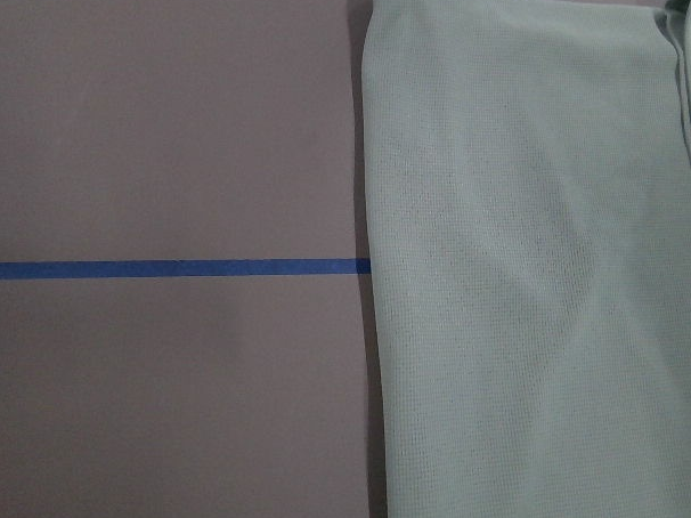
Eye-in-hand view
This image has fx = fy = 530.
**From the camera's viewpoint, is point (184, 268) closer in than point (553, 9)? Answer yes or no.**
Yes

**At what distance from the camera does point (325, 168) appear in m? Roughly is fine.**
0.35 meters

**How far away from the viewer does point (196, 39) sit in m? Roughly is fine.**
0.36 meters

**Could you estimate how far point (30, 191) is from the camera in m? Roughly is fine.**
0.31 meters

